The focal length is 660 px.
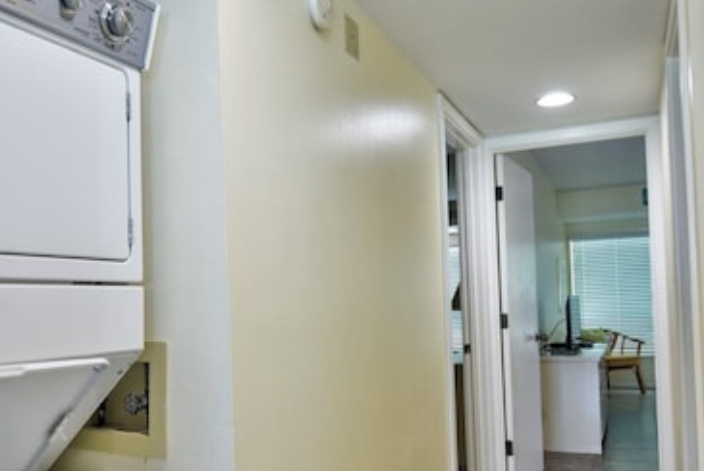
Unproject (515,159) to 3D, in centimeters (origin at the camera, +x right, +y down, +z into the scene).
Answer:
(118, -54, 487)

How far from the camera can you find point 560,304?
7.56 meters

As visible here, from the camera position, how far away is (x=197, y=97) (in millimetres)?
1405

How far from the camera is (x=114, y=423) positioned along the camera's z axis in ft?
4.88

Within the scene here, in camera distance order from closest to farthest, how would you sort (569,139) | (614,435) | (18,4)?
(18,4) < (569,139) < (614,435)

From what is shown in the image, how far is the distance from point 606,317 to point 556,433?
11.2 ft

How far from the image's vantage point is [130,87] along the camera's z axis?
4.38 feet

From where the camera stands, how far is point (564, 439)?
4854 mm

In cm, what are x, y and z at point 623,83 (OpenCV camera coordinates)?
(121, -67, 304)

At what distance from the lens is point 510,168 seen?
4027 mm

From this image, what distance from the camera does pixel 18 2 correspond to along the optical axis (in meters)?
1.12

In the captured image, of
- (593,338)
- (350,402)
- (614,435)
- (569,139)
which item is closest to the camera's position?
(350,402)

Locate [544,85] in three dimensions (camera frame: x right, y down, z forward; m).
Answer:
(0.85, -0.65, 3.01)

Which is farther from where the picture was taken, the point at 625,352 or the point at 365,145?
the point at 625,352

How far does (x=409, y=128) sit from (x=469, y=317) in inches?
56.6

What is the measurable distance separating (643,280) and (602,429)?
3.18 metres

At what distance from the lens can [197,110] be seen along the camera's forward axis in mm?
1404

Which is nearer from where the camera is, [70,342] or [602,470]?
[70,342]

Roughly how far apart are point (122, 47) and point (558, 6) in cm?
147

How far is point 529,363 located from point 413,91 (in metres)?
2.14

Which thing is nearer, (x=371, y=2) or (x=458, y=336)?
(x=371, y=2)

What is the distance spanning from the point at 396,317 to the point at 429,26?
992 mm

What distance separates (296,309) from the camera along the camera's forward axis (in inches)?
62.9
